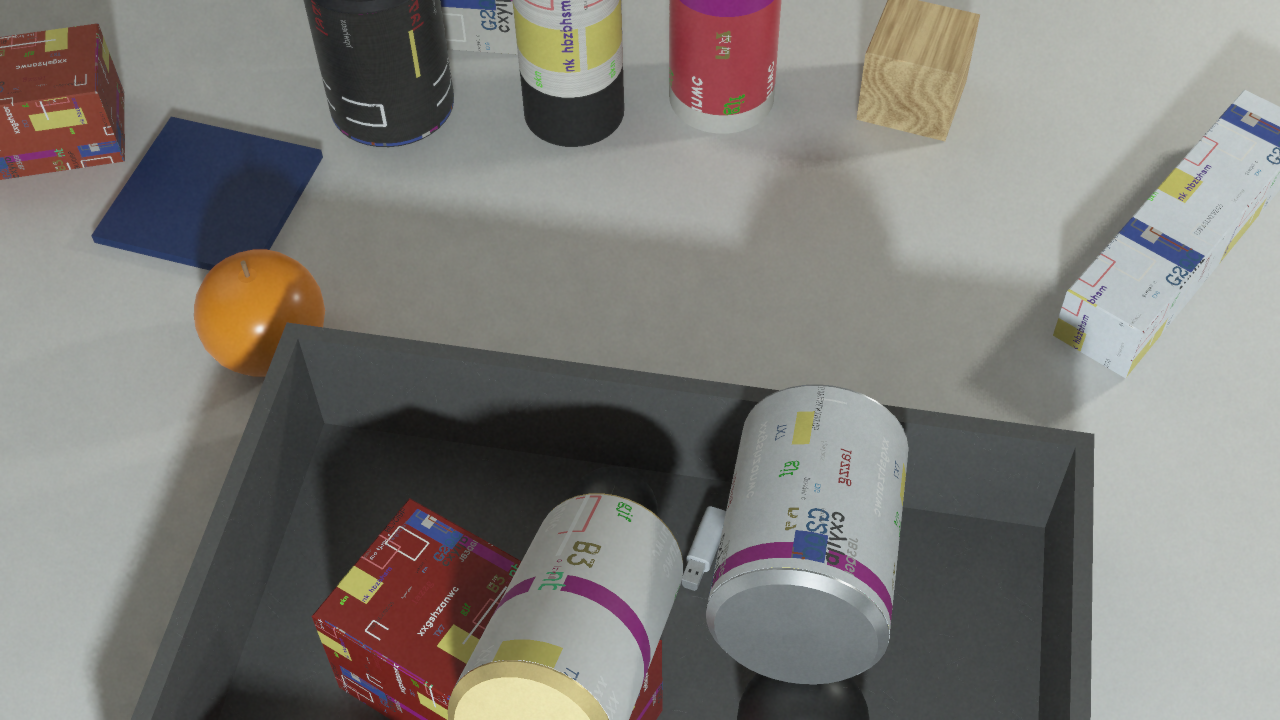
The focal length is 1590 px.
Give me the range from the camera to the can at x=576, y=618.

607 mm

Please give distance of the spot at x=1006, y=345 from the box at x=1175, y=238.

103 mm

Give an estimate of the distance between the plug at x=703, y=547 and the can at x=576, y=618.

156 mm

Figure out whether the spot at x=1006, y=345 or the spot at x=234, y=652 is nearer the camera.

the spot at x=234, y=652

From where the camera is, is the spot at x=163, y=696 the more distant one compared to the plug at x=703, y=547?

no

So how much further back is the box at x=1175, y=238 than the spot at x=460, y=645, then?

172 mm

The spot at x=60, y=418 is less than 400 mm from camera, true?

no

